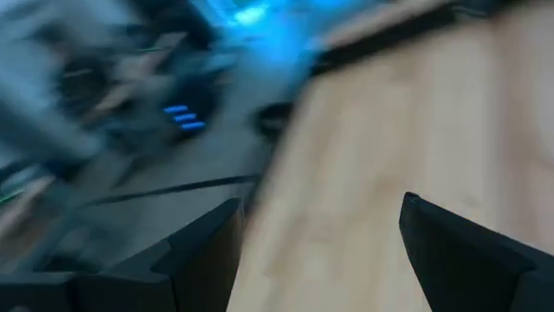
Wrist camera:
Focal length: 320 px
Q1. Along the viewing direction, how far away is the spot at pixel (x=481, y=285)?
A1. ~6.5 cm

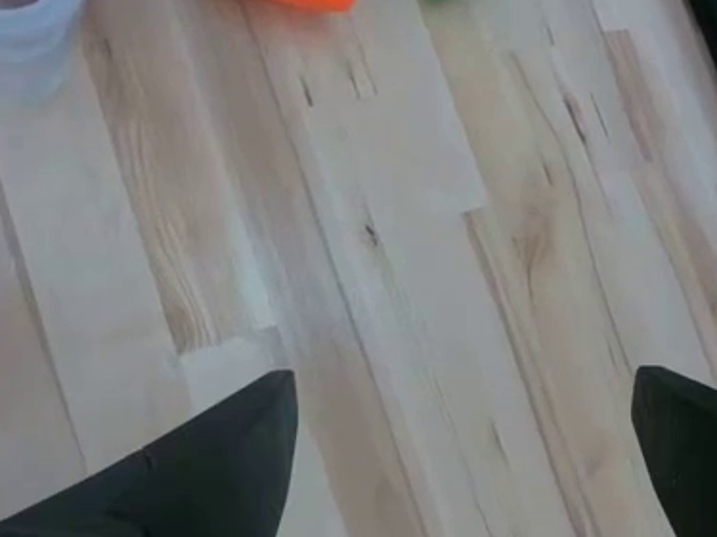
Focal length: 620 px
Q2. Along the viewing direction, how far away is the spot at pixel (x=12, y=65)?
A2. ~27.1 cm

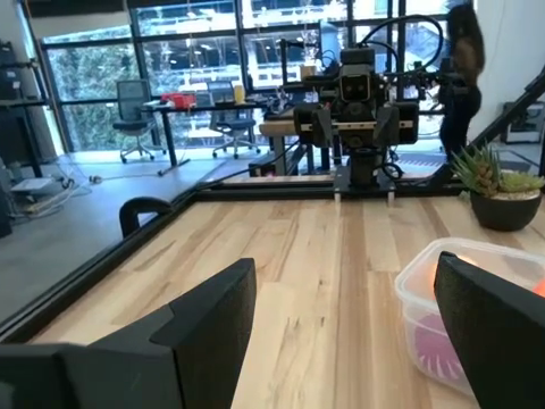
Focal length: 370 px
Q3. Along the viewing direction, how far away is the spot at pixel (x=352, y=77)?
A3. ~54.9 cm

